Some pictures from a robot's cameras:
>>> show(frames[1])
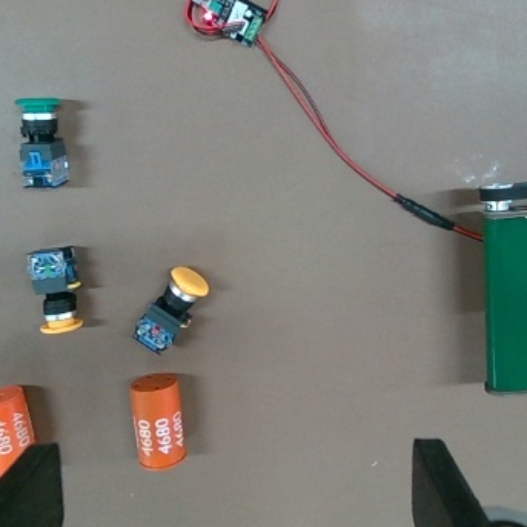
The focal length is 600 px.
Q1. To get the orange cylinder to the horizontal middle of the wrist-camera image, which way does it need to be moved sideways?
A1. Right

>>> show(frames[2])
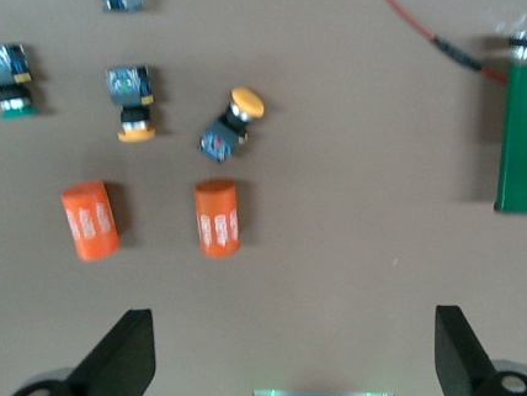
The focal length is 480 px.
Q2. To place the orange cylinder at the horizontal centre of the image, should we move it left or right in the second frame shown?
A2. Right

